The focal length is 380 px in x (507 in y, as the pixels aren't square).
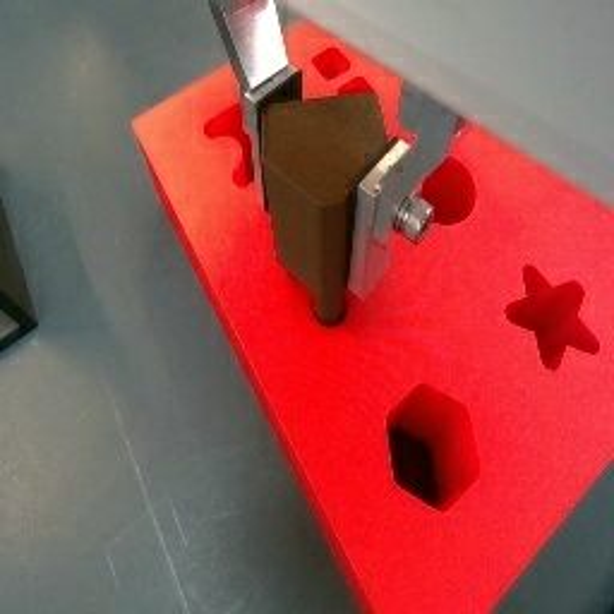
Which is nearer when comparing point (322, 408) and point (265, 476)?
point (322, 408)

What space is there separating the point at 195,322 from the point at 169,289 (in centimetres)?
2.4

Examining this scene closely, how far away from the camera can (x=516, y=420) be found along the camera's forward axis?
5.32 inches

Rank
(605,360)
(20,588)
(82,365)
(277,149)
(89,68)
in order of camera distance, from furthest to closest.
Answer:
(89,68) > (82,365) > (20,588) > (605,360) > (277,149)

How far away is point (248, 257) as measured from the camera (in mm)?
167

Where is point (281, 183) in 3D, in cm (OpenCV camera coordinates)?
(-0.6, -2.9, 11.6)

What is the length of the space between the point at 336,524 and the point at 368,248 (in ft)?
0.233

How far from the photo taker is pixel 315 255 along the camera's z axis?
0.124 metres

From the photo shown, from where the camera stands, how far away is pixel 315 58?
8.44 inches

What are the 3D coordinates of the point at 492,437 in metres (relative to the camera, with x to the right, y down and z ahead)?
(0.070, 0.035, 0.134)

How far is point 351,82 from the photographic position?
209 millimetres

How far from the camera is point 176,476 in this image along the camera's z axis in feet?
0.595

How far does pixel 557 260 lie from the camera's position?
162mm

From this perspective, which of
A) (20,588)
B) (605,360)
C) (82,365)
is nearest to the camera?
(605,360)

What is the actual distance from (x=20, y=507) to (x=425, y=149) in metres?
0.211

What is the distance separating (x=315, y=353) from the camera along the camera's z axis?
0.151 meters

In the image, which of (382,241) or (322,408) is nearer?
(382,241)

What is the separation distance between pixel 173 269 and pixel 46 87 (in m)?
0.173

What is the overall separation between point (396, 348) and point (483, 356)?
0.108 ft

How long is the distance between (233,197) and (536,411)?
0.470 ft

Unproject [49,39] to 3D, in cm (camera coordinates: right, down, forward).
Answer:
(-20.7, -16.6, 30.6)

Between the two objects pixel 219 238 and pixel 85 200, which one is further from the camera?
pixel 85 200

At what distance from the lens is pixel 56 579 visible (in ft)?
0.544
